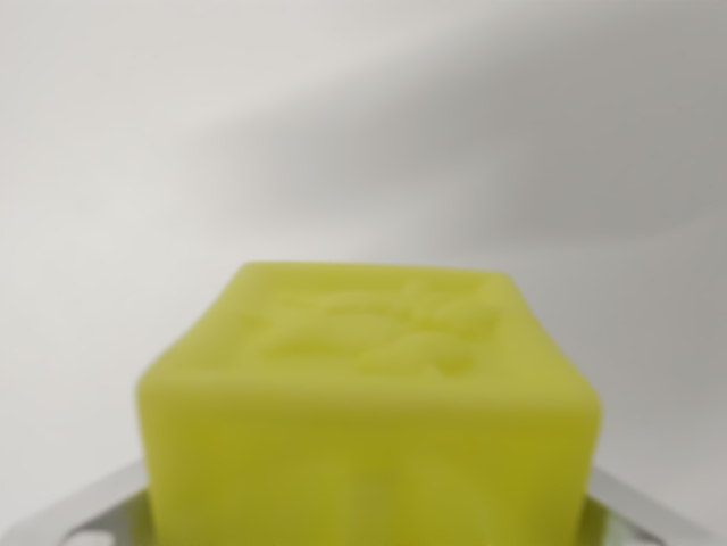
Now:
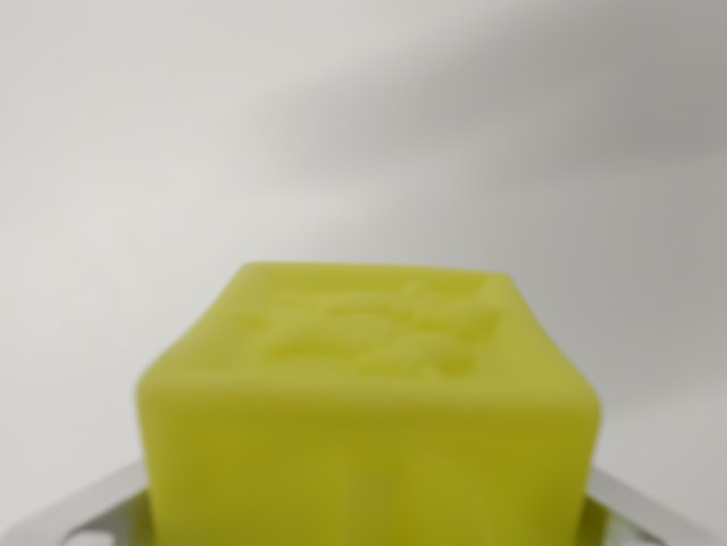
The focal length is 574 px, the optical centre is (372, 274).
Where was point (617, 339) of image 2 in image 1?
[682, 404]
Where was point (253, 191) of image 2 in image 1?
[215, 219]
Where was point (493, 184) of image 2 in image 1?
[527, 210]
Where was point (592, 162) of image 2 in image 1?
[657, 181]
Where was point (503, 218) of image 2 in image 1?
[540, 253]
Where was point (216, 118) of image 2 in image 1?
[164, 125]
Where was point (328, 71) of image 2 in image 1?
[311, 61]
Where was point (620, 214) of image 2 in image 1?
[692, 248]
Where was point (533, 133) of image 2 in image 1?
[581, 144]
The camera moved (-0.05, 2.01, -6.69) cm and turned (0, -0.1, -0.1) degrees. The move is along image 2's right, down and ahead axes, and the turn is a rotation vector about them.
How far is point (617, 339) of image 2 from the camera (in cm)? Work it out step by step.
In image 1: (682, 404)
Lens distortion: small
Corrected for the turn = (682, 404) rotated by (0, 0.1, 0.1) degrees = (683, 405)
Parallax in x = 683 − 617 = 66 px
Pixels from centre = 683 − 372 = 311 px
Depth = (focal length × move right − pixels from centre × move ahead) ÷ parallax = (574 × (-0.05) − 311 × (-6.69)) ÷ 66 = (-28.7 − (-2080.59)) ÷ 66 = 2051.89 ÷ 66 = 31.1 cm
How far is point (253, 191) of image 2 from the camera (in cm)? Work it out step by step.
In image 1: (215, 219)
Lens distortion: small
Corrected for the turn = (215, 219) rotated by (0, 0.1, 0.1) degrees = (216, 219)
Parallax in x = 216 − 253 = -37 px
Pixels from centre = 216 − 372 = -156 px
Depth = (focal length × move right − pixels from centre × move ahead) ÷ parallax = (574 × (-0.05) − (-156) × (-6.69)) ÷ (-37) = (-28.7 − 1043.64) ÷ (-37) = -1072.34 ÷ (-37) = 29.0 cm
